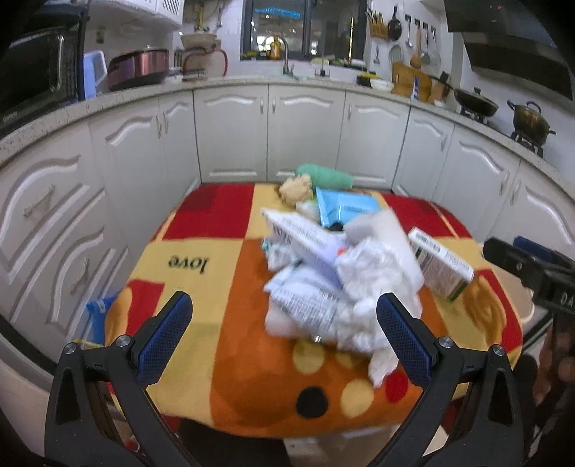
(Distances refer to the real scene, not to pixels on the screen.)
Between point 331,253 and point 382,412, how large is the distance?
159 millimetres

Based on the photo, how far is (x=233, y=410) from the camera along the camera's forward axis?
0.137 m

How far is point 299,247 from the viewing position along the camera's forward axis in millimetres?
209

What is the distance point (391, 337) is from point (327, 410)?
0.110m

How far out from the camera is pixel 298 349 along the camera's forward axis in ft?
0.606

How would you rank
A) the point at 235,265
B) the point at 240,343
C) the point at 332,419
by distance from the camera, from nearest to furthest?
the point at 332,419 < the point at 240,343 < the point at 235,265

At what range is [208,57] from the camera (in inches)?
49.88

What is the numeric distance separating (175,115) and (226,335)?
108.2 centimetres

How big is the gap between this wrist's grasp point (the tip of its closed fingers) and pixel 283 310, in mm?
55

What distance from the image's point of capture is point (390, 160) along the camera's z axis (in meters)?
1.361

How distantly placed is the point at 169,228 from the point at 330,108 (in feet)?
3.960

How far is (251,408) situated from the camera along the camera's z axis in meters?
0.139

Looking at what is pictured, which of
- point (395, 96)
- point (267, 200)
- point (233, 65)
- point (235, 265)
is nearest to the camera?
point (235, 265)

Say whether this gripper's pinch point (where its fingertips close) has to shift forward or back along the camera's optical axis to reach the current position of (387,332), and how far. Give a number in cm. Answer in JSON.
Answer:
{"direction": "back", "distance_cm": 3.7}

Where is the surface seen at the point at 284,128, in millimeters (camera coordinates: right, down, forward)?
(1, -644, 1224)

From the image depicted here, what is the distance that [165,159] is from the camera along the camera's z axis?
2.776ft

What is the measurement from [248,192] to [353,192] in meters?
0.208

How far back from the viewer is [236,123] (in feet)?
3.896

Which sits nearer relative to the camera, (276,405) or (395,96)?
(276,405)

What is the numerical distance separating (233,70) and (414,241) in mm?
1820

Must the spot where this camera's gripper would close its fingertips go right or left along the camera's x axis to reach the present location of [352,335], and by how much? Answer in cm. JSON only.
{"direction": "right", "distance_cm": 5.4}

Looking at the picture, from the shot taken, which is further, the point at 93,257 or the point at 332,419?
the point at 93,257

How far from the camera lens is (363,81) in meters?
1.272

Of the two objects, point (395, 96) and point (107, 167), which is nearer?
point (107, 167)

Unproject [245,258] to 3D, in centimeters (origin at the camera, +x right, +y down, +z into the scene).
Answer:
(-4.9, 3.0, 27.6)

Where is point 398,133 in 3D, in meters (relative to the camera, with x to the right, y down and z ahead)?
(0.762, -0.685, 1.231)

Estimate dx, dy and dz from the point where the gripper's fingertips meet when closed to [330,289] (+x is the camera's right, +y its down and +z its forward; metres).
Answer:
(0.040, 0.012, 0.054)
